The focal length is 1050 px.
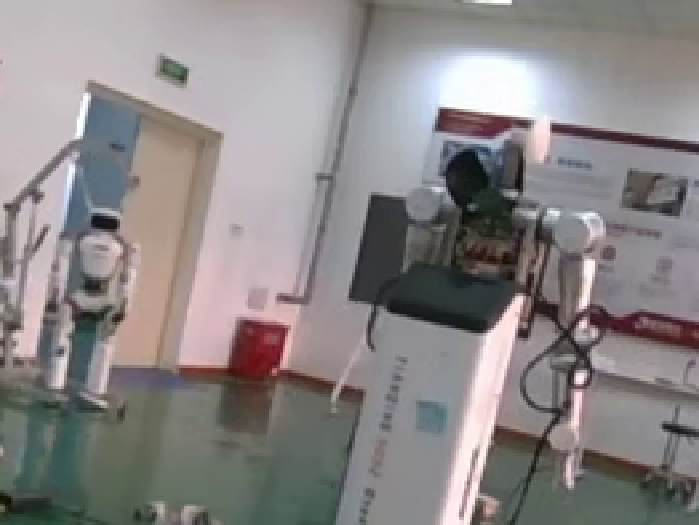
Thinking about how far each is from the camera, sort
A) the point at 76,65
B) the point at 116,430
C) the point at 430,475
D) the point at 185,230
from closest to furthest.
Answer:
the point at 430,475
the point at 116,430
the point at 76,65
the point at 185,230

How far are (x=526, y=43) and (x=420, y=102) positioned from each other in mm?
937

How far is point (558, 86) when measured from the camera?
26.971ft

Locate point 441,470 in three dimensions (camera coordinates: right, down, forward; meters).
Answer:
(0.217, 0.491, 2.431)

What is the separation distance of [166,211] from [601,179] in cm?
321.0

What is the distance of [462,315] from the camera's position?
2460mm

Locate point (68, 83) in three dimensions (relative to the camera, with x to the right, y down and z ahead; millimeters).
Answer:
(-1739, -1087, 6680)

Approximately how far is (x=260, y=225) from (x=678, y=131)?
322.4 centimetres

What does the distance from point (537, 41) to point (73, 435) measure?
16.005 feet

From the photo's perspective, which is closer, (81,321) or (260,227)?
(81,321)

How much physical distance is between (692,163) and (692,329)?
1206 mm

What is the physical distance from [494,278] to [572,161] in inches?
219.62

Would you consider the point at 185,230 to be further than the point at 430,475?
Yes

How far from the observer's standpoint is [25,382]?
6469 mm

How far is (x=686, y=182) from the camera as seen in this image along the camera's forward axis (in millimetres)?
7707

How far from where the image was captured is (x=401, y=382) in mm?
2479

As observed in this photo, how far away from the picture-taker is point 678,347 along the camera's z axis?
754.6cm

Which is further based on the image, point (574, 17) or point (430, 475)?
point (574, 17)

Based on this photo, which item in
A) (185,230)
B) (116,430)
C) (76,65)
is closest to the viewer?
(116,430)

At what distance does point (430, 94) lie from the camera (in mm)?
8581

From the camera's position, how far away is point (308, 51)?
28.127ft

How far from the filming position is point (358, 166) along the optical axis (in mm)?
8685

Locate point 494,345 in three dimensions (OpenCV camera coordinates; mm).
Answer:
(347, 200, 2496)
